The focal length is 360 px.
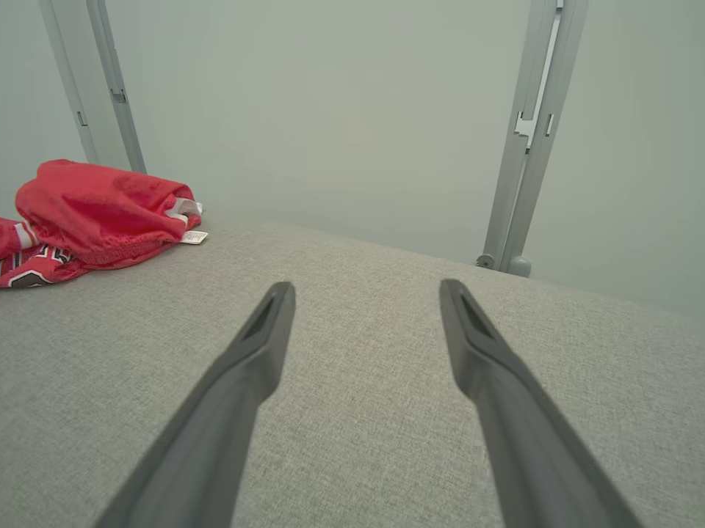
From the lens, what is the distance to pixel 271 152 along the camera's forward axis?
78.0cm

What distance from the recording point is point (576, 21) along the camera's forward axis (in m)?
0.48

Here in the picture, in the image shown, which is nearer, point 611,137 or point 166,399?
point 166,399

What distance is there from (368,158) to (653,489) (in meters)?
0.62

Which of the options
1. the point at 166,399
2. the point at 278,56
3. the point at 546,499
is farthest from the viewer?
the point at 278,56

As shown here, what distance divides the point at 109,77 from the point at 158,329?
0.87 m

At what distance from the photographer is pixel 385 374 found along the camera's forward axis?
0.26m

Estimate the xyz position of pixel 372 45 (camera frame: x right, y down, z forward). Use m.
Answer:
(0.034, -0.368, 0.599)

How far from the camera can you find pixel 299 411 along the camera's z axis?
231 millimetres

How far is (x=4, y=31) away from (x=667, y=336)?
1.16 metres

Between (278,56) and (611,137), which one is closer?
(611,137)

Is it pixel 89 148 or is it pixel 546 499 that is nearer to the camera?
pixel 546 499

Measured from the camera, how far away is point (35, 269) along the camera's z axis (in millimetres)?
342

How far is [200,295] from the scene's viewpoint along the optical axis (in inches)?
13.40

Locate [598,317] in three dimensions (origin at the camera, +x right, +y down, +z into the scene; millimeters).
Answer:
(222, 49, 321)

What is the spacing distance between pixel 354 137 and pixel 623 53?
1.396ft

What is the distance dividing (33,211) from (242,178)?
53.3 cm

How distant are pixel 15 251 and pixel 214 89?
0.56 meters

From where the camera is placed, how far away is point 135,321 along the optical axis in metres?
0.31

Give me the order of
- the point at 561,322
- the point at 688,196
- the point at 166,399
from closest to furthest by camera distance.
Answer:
the point at 166,399 < the point at 561,322 < the point at 688,196

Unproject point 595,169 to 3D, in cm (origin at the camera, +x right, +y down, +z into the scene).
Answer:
(37.8, -14.7, 55.2)

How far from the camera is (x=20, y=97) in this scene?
0.71 m

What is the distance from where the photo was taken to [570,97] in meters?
0.53
